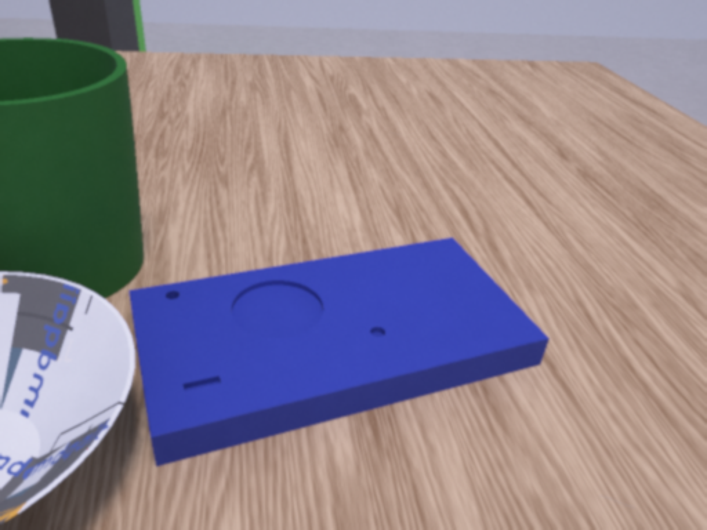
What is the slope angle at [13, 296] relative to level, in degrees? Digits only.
46
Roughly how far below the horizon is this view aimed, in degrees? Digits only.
35
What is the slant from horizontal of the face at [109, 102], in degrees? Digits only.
88
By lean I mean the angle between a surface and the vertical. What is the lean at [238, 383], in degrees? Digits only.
90
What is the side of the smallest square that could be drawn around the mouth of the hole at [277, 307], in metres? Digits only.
0.044
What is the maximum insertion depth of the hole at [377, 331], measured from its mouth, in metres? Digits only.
0.003
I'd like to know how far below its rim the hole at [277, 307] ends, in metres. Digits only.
0.003
